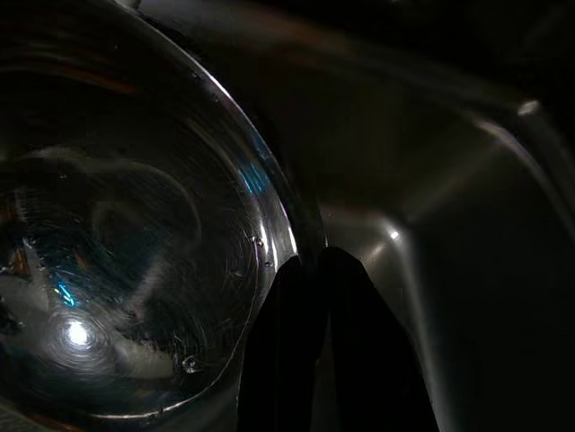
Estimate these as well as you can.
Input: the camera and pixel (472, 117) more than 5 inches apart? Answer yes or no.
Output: Yes.
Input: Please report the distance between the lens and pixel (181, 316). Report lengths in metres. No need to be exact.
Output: Approximately 0.13 metres.
